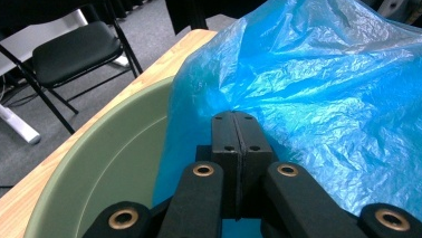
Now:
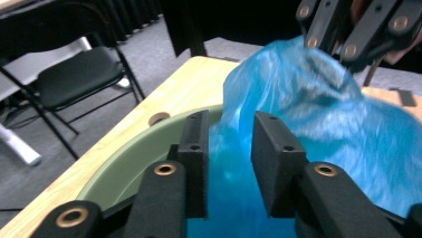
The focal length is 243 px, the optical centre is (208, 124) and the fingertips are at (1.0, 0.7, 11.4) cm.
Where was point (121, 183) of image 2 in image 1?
[108, 150]
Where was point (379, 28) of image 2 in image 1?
out of view
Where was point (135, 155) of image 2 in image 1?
[120, 125]
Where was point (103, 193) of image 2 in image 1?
[88, 163]
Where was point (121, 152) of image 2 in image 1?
[103, 121]
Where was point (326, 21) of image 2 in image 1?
out of view
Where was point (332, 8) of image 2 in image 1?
out of view
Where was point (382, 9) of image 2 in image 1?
out of view
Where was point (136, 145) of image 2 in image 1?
[119, 114]
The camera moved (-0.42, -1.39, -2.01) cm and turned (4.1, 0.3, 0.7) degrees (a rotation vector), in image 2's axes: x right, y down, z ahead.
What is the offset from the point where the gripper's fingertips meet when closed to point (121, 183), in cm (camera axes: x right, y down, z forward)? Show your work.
Same point in image 1: (108, 150)
Lens distortion: small
Without the rotation = (108, 150) rotated by (-4.1, -0.3, -0.7) degrees = (106, 169)
Shift in x = 106 - 121 = -15 px
Pixels from centre = 106 - 208 = -102 px
Depth = (focal length * move right - pixels from centre * move ahead) / shift = (243 * (-0.42) - (-102) * (-2.01)) / (-15) = (-102.06 - 205.02) / (-15) = -307.08 / (-15) = 20.5 cm
Right of the camera = (x - centre x) * depth / focal length = (121 - 208) * 20.5 / 243 = -7.3 cm
Down from the camera = (y - centre y) * depth / focal length = (183 - 124) * 20.5 / 243 = 5.0 cm
Offset = (right, down, depth) - fingertips = (-7.3, 5.0, 20.5) - (1.0, 0.7, 11.4) = (-8.3, 4.3, 9.1) cm
Would closing now pinch that exact spot? no
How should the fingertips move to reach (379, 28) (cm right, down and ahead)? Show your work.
Same point in image 1: out of view, so can't triangulate
Depth by eye ≈ 12.7 cm
Right of the camera = (x - centre x) * depth / focal length = (379 - 208) * 12.7 / 243 = 8.9 cm
Down from the camera = (y - centre y) * depth / focal length = (28 - 124) * 12.7 / 243 = -5.0 cm
Offset = (right, down, depth) - fingertips = (8.9, -5.0, 12.7) - (1.0, 0.7, 11.4) = (7.9, -5.7, 1.3) cm
Would closing now pinch that exact spot? no
